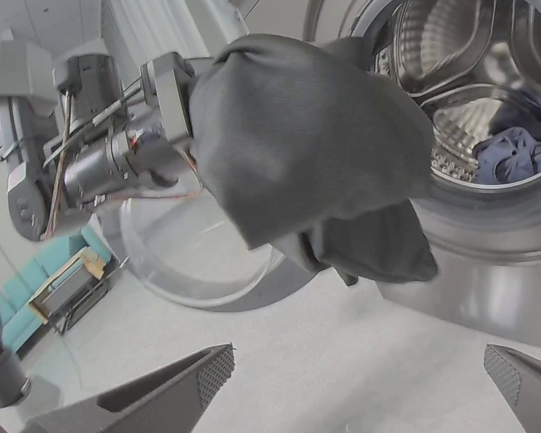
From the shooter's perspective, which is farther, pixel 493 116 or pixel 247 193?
pixel 493 116

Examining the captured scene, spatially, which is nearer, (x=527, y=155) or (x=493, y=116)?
(x=527, y=155)

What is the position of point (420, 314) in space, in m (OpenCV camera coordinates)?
(0.345, 0.240, 0.554)

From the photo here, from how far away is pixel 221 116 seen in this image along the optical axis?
0.12 meters

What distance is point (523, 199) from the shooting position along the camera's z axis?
0.23m

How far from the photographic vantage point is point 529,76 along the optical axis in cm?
29.9

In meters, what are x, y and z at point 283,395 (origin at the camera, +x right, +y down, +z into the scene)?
(0.008, 0.436, 0.599)

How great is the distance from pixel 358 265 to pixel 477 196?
279 millimetres

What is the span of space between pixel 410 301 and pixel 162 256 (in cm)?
52.5

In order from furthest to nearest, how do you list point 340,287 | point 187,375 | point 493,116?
point 340,287
point 493,116
point 187,375

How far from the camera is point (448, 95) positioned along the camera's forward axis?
471 mm

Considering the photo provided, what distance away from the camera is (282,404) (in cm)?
57.9

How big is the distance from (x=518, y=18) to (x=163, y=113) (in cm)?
54.8

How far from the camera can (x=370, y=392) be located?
1.566 ft

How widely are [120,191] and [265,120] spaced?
0.15m

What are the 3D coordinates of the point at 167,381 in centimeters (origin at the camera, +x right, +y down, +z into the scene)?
(-3.4, 4.8, 7.6)

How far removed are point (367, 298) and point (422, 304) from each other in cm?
20.9

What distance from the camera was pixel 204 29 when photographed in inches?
46.99

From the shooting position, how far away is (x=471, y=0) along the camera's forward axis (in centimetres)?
31.4

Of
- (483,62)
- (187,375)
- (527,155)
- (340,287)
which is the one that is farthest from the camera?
(340,287)

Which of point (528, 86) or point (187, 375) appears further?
point (528, 86)

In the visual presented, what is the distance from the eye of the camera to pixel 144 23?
169.7 centimetres
